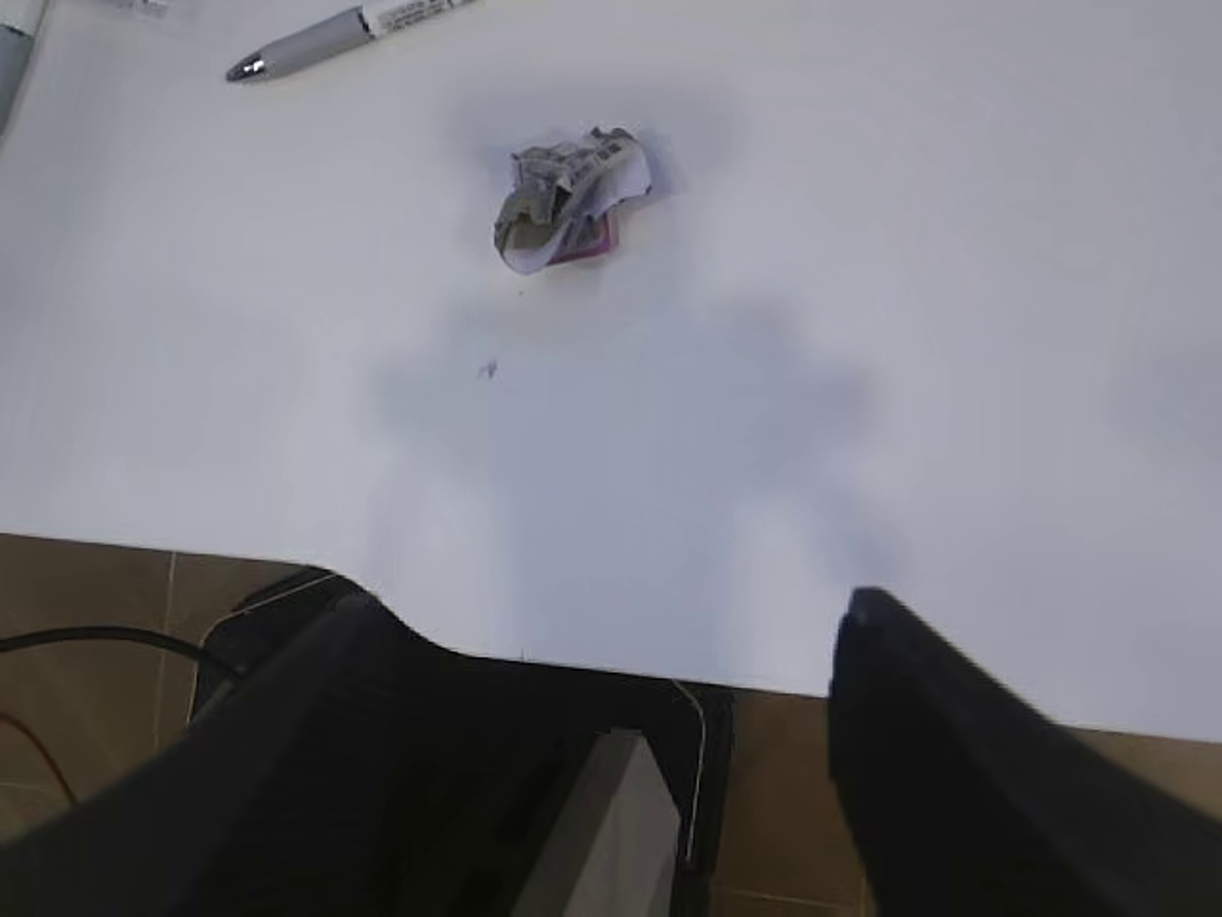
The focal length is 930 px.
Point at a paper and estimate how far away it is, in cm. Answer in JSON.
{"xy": [558, 218], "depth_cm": 29.9}
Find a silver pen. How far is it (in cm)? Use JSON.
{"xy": [298, 56], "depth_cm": 33.3}
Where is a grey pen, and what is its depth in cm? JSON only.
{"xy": [20, 46], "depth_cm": 35.0}
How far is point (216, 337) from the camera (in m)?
0.340
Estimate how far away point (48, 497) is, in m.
0.346
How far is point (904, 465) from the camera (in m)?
0.302
